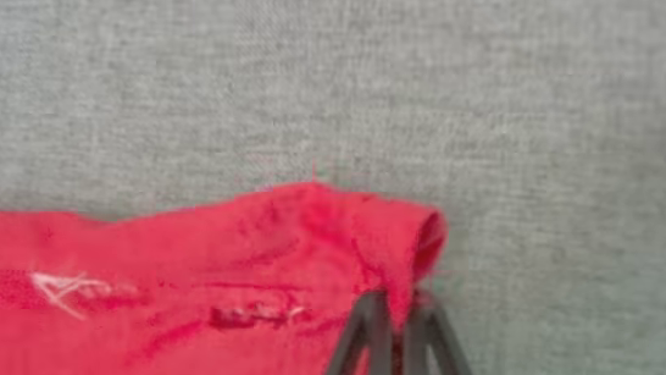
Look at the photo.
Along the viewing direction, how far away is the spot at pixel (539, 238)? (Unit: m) Approximately 0.11 m.
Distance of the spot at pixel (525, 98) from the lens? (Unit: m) Approximately 0.12 m.
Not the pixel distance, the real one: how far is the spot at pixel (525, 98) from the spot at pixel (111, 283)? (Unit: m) Approximately 0.09 m.
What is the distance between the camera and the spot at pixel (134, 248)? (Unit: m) Approximately 0.13 m.
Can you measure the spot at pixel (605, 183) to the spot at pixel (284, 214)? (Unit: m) Approximately 0.06 m.
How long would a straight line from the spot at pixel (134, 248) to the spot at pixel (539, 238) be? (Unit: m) Approximately 0.08 m.
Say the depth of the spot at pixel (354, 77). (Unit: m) Approximately 0.13 m.
